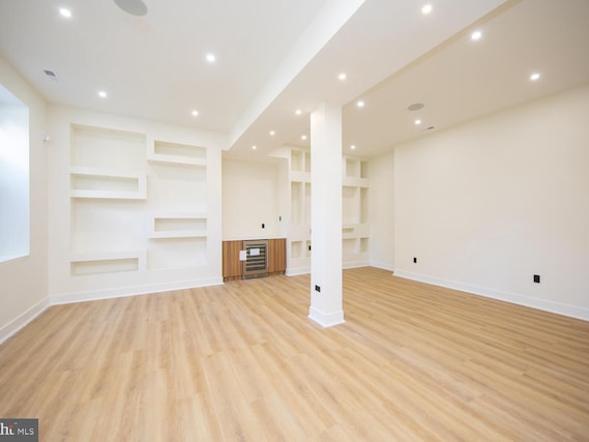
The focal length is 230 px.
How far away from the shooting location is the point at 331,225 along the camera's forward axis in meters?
3.02

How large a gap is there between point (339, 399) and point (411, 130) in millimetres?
4839

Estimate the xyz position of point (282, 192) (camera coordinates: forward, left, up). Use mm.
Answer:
(5998, 310, 749)

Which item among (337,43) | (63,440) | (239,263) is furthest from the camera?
(239,263)

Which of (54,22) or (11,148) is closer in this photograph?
(54,22)

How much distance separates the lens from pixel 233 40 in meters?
2.46

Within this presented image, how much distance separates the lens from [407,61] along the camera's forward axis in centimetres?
222

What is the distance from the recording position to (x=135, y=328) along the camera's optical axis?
2943 millimetres

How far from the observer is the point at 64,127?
385cm

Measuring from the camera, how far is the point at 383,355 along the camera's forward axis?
7.50 ft

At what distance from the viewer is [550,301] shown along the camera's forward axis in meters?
3.33

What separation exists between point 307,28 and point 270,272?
4.67 meters

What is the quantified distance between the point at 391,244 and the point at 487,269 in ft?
7.81

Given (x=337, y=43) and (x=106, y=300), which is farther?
(x=106, y=300)

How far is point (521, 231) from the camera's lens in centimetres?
363

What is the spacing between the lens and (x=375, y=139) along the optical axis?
5.23 metres

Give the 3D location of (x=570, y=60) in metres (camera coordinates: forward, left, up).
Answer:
(2.58, -3.12, 1.81)

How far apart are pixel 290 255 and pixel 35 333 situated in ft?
13.8

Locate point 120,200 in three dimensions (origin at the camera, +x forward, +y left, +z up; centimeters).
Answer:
(437, 321, 39)

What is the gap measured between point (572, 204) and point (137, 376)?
5537mm

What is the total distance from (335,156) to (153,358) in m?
2.99

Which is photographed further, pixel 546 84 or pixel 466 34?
pixel 546 84

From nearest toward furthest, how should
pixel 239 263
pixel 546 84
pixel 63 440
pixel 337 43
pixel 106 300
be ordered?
pixel 63 440
pixel 337 43
pixel 546 84
pixel 106 300
pixel 239 263
